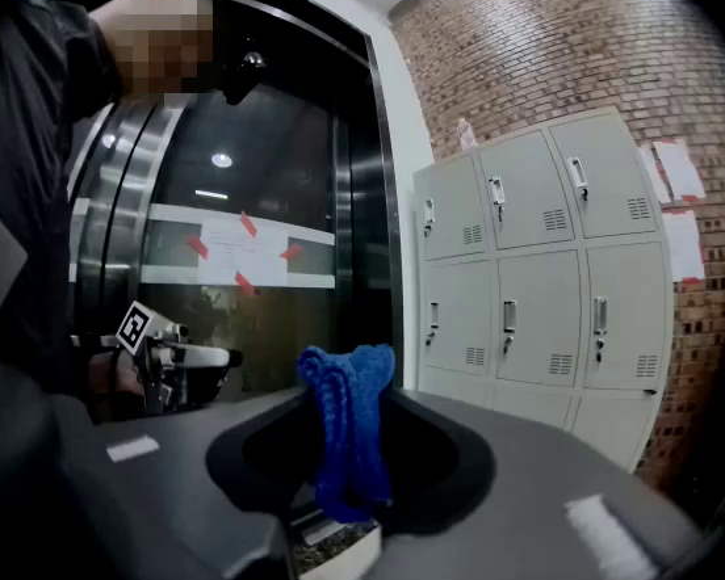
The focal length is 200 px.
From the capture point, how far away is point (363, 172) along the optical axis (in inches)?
33.86

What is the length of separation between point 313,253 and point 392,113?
0.916 metres

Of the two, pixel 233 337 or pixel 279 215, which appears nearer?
pixel 233 337

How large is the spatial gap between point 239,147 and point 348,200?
535 mm

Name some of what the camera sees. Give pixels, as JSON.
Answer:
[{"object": "red-brown brick wall", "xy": [545, 50]}]

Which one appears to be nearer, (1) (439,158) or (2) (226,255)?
(2) (226,255)

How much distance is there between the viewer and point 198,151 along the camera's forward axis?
1.640 ft

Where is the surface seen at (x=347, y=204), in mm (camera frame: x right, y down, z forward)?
(-69, -415, 909)

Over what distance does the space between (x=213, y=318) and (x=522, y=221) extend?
1.057 meters

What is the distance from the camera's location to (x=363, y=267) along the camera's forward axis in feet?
2.796

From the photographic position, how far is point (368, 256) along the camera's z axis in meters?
0.828

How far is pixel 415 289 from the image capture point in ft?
2.875

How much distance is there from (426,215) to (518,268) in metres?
0.436

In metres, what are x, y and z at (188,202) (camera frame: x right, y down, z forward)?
(-0.574, -0.296, 0.490)

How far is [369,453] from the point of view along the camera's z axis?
0.083 m

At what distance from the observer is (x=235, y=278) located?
58.8 cm

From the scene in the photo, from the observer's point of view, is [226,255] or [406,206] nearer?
[226,255]

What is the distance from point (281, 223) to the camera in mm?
708
